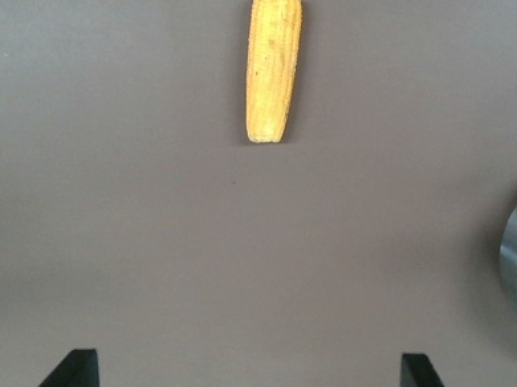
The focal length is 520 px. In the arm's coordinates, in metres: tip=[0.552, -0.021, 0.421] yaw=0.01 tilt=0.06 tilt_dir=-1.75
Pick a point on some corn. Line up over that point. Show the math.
Corn: at (277, 9)
Where the gripper would land: (279, 165)
Gap right in the image ≈ 0.002 m
Gap up in the image ≈ 0.163 m
Image right, in the arm's axes = (cos(yaw), sin(yaw)) = (cos(0.01), sin(0.01)) = (1.000, 0.010)
Image up, in the arm's axes = (-sin(yaw), cos(yaw)) = (-0.010, 1.000)
Move = gap right × image right + gap up × image up = 0.002 × (1.000, 0.010) + 0.163 × (-0.010, 1.000) = (0.000, 0.163) m
Goal = tip + move = (0.552, -0.021) + (0.000, 0.163) = (0.552, 0.142) m
Distance to move = √(0.000² + 0.163²) = 0.163 m
Lined up before moving (within 0.02 m)? 0.163 ≥ 0.02, so no
